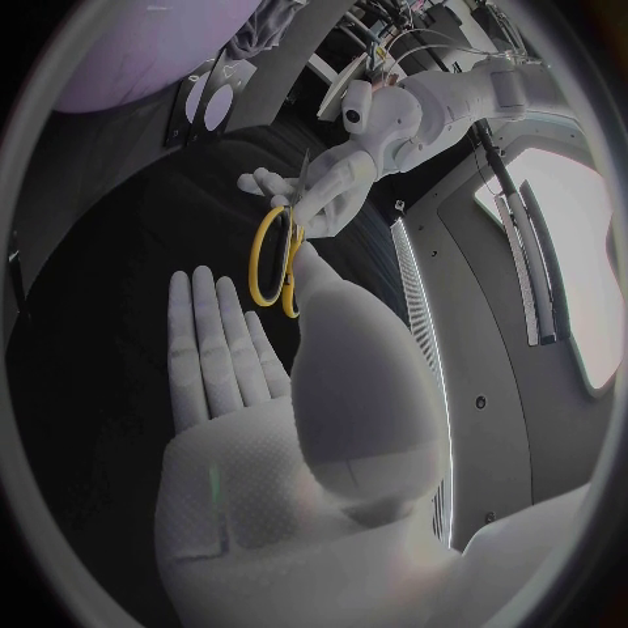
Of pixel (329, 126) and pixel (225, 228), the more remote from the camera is pixel (329, 126).
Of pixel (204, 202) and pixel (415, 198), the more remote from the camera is pixel (415, 198).
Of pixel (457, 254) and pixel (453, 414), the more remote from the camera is pixel (457, 254).
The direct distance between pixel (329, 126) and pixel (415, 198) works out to one hundred seventy-two centimetres.
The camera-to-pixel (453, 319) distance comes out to one hundred thirty centimetres.
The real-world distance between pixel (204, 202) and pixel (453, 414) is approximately one hundred eighty-six centimetres.
